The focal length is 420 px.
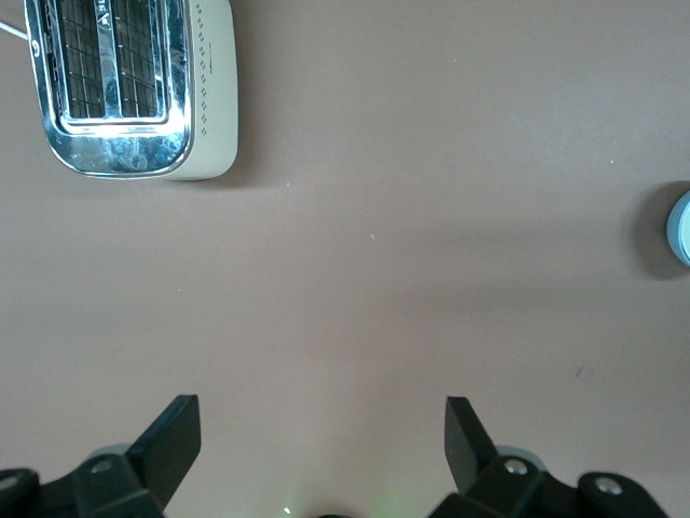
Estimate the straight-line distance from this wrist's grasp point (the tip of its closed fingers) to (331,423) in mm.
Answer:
524

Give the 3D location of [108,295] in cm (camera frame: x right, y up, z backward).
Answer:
(-36.2, -4.7, -62.6)

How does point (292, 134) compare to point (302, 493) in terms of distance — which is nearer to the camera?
point (292, 134)

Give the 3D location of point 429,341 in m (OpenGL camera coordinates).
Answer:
(0.121, -0.116, -0.623)

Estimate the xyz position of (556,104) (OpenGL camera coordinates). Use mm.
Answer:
(279, 213, -555)

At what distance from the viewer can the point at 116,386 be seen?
2.145ft

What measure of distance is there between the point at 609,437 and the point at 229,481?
1.997ft

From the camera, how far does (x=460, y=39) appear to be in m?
0.544

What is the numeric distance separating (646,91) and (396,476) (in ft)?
2.176

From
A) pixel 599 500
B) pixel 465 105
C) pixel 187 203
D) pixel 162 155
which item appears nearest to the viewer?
pixel 599 500

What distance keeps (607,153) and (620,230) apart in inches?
4.28

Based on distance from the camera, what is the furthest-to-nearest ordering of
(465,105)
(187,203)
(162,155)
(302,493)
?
(302,493) > (187,203) > (465,105) > (162,155)

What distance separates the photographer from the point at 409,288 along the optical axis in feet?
1.997

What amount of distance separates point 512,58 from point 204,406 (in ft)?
2.208

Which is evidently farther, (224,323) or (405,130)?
(224,323)

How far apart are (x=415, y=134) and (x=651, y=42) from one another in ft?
1.058

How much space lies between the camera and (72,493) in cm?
10.0

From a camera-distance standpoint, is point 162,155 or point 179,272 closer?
point 162,155

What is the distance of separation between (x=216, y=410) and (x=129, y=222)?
0.315 metres

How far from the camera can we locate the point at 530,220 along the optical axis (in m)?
0.585

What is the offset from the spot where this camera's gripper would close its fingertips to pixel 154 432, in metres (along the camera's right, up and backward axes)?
(-0.048, 0.012, 0.040)

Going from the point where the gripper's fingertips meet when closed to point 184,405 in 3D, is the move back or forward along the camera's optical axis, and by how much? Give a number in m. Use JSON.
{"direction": "back", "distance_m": 0.023}

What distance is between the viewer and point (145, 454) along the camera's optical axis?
11.5 centimetres

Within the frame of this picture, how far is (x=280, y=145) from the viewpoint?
576mm

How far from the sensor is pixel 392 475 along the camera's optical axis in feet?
2.190

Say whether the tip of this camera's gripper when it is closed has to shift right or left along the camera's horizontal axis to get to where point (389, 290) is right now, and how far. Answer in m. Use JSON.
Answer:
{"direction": "right", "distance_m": 0.071}

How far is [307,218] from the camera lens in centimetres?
59.4
